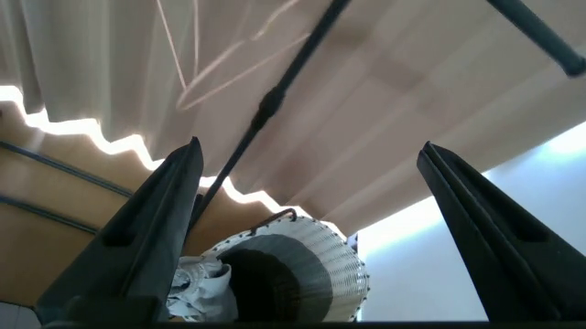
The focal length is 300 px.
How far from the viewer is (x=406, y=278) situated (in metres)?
1.06

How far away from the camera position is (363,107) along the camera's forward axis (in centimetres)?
94.0

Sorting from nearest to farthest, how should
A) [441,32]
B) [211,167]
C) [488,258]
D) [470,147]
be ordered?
[488,258] → [441,32] → [470,147] → [211,167]

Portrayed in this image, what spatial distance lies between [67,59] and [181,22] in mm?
378

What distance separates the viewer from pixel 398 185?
1133mm

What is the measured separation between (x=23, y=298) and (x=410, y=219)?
4.025 feet

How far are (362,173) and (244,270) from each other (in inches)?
22.91

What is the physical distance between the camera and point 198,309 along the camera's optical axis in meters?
0.62

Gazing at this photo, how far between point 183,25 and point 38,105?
66.4 centimetres

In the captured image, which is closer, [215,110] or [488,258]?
[488,258]

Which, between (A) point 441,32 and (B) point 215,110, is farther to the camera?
(B) point 215,110

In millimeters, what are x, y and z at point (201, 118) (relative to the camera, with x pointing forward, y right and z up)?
(1005, -301, 159)

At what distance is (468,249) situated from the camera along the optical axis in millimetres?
145

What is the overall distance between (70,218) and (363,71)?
3.291ft

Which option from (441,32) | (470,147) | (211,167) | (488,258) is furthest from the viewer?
(211,167)

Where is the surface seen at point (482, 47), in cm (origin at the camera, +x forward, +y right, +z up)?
(75.2, 48.5, 29.9)

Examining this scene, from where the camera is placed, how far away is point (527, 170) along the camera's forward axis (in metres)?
0.84

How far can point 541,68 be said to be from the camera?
74.4cm

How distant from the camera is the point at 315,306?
94.9cm

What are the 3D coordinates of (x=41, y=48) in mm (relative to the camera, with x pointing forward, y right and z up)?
(797, -674, 316)

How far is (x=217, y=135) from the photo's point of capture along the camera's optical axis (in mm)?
1085

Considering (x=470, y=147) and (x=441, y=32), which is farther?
(x=470, y=147)

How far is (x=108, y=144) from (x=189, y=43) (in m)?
0.58
